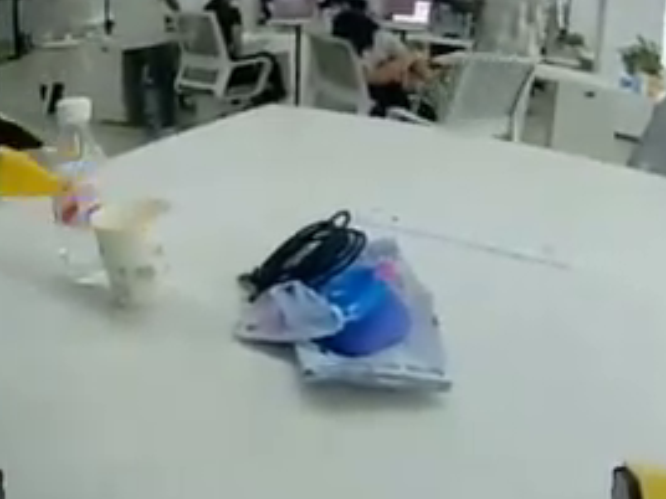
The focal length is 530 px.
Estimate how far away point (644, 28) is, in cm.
417.3
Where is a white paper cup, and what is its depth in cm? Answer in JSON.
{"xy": [132, 254], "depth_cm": 42.4}
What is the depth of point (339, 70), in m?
2.592
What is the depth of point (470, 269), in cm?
54.5
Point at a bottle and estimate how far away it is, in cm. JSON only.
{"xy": [78, 155], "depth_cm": 43.8}
